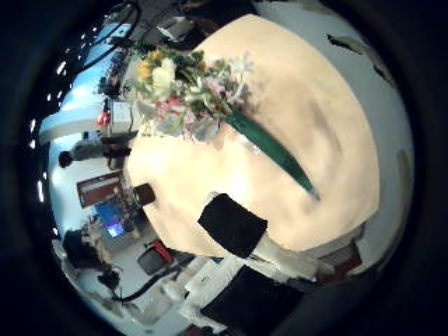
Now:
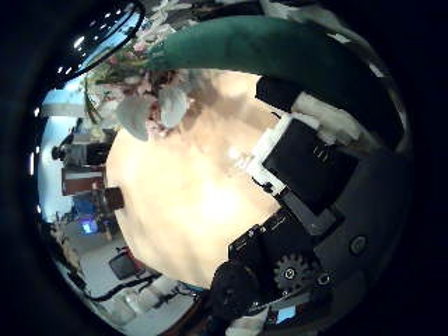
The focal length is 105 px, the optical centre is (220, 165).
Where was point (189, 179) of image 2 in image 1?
[219, 162]
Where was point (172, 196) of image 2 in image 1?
[205, 179]
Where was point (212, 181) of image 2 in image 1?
[238, 160]
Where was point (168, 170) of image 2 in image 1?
[199, 158]
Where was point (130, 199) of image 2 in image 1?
[161, 192]
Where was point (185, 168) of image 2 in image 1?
[214, 154]
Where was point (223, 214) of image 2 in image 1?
[249, 184]
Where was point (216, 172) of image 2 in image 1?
[240, 153]
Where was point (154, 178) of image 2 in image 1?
[186, 167]
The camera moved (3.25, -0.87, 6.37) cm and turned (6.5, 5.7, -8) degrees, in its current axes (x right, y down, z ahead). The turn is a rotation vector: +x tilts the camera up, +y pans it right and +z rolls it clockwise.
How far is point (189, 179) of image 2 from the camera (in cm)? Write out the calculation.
Match in image 1: (219, 162)
Lens distortion: small
Corrected for the turn = (219, 162) rotated by (-6.5, -5.7, 8) degrees = (208, 173)
Parallax in x = 208 - 189 = 19 px
Pixels from centre = 208 - 220 = -12 px
Depth = (focal length × move right - pixels from centre × move ahead) / parallax = (105 × 3.25 - (-12) × 6.37) / 19 = (341.25 - (-76.44)) / 19 = 417.69 / 19 = 22.0 cm
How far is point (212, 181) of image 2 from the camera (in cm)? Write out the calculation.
Match in image 1: (238, 160)
Lens distortion: small
Corrected for the turn = (238, 160) rotated by (-6.5, -5.7, 8) degrees = (227, 174)
Parallax in x = 227 - 212 = 15 px
Pixels from centre = 227 - 220 = 7 px
Depth = (focal length × move right - pixels from centre × move ahead) / parallax = (105 × 3.25 - 7 × 6.37) / 15 = (341.25 - 44.59) / 15 = 296.66 / 15 = 19.8 cm
